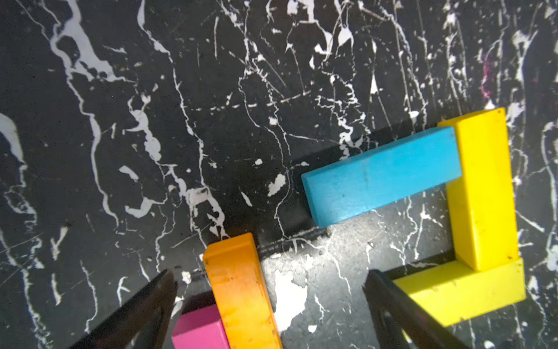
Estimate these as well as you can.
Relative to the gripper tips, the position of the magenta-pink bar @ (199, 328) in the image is lower.
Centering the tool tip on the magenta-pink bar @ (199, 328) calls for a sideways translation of 0.042 m left.
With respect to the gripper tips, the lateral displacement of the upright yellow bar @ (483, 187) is 0.123 m right.
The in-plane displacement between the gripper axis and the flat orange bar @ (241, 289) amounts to 0.018 m left and 0.018 m down.
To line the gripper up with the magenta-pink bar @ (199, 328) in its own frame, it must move 0.038 m down.
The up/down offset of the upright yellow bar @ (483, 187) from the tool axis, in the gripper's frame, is 0.029 m up.
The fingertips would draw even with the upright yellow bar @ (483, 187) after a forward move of 0.035 m.
